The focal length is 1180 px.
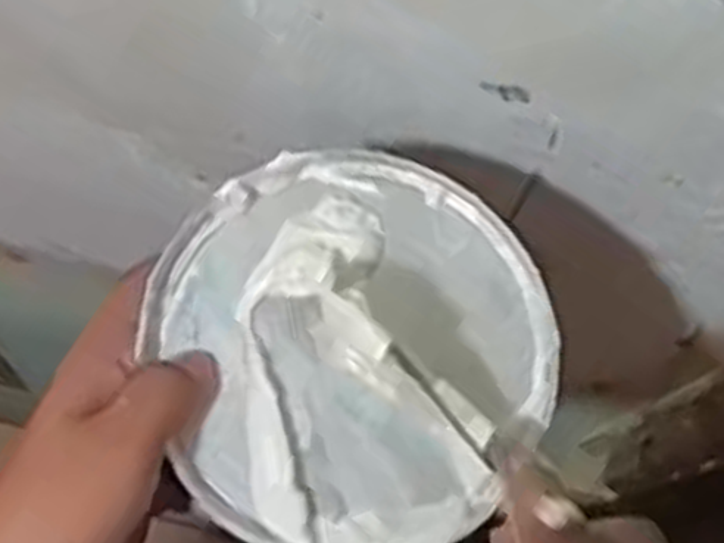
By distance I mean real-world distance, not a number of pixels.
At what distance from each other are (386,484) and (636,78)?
176mm

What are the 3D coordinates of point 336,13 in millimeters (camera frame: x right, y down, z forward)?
(-10, -98, 448)

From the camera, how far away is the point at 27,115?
0.797 metres

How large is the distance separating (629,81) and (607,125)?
37 mm

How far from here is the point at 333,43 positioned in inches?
18.49

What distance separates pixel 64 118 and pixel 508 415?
0.465 m

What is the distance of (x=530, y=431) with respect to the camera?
450 millimetres

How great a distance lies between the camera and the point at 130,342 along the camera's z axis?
0.440m

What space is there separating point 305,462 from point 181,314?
7.4 centimetres

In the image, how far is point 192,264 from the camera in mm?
462

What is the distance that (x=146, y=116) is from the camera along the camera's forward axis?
1.878ft

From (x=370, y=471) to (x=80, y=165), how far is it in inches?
18.31

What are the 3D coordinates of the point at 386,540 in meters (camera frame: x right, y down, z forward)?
(0.007, 0.096, 0.434)

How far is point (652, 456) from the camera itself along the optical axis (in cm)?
86.3

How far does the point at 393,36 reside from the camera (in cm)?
45.7

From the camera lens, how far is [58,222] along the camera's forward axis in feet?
2.854

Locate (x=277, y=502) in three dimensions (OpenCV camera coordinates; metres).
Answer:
(-0.032, 0.085, 0.439)
